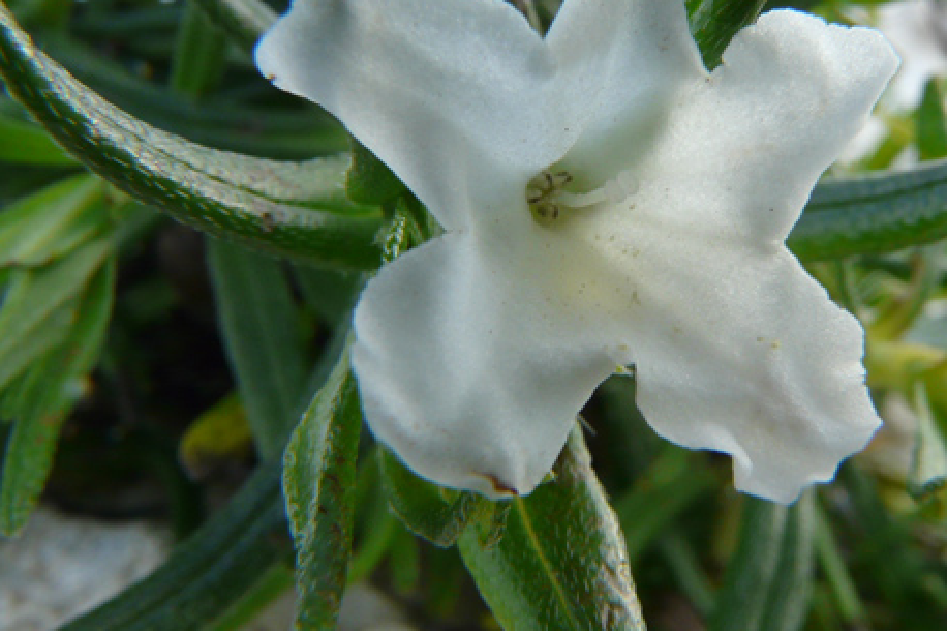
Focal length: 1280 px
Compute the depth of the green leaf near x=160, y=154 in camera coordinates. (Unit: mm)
~48 mm

